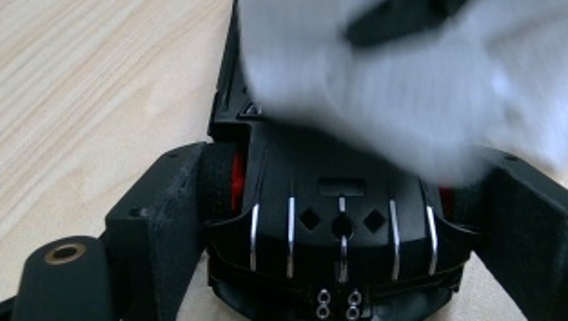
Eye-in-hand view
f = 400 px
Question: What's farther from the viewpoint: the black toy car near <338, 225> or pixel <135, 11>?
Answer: pixel <135, 11>

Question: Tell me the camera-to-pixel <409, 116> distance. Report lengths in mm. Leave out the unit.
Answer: 86

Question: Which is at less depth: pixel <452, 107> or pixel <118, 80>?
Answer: pixel <452, 107>

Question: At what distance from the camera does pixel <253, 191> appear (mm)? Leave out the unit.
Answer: 80

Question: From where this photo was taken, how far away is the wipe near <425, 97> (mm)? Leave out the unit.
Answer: 86

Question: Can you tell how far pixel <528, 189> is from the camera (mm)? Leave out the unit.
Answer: 68

